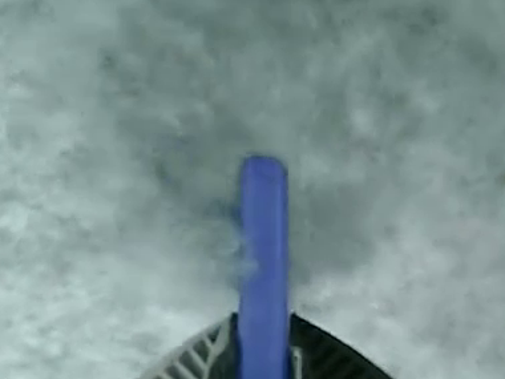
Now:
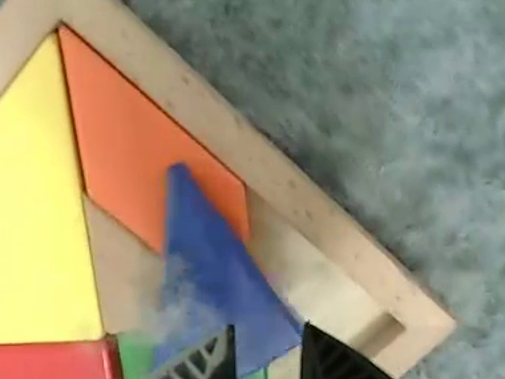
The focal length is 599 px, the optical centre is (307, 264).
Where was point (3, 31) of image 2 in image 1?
out of view
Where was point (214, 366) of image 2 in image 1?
on the gripper
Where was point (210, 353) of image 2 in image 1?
on the gripper
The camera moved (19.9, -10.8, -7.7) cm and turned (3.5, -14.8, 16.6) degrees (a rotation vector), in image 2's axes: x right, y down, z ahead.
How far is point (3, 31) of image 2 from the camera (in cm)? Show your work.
Same point in image 1: out of view, so can't triangulate
Depth by eye ≈ 11.2 cm
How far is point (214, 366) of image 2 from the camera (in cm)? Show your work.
Same point in image 1: it moves with the camera, so can't triangulate
Depth by eye ≈ 10.9 cm
